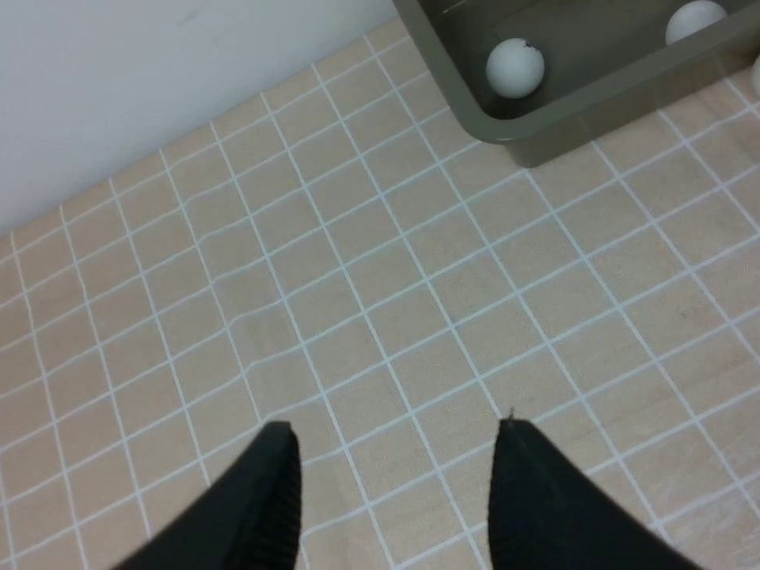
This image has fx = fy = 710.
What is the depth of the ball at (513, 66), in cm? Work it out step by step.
Physical size ≈ 3.9 cm
Edge pixels: (494, 48), (535, 88)
Size in pixels = √((535 − 494)² + (88 − 48)²) = 57 px
Distance = focal length × physical size / size in pixels = 710 × 3.9 / 57 = 48.6 cm
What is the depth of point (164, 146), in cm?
59.6
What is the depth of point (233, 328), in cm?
51.0
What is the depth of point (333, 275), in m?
0.504
